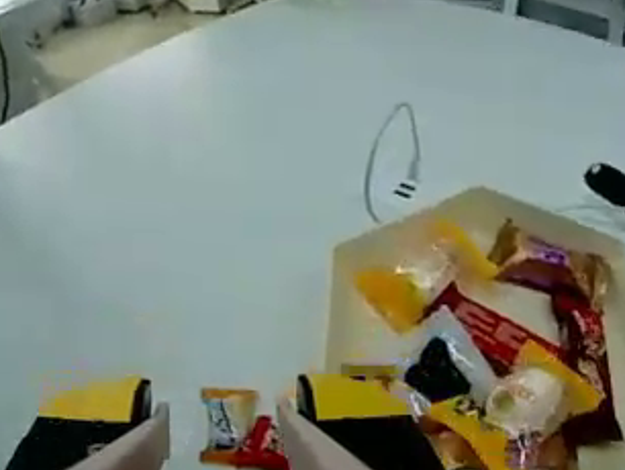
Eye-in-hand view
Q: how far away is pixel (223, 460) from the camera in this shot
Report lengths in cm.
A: 18.2 centimetres
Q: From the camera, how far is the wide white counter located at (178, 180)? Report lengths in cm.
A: 34.5 centimetres
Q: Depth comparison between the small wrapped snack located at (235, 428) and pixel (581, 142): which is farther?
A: pixel (581, 142)
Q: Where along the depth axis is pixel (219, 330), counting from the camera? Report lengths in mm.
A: 240 millimetres
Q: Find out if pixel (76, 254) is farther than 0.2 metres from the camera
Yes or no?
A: yes
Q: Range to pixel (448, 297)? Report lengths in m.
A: 0.233 metres
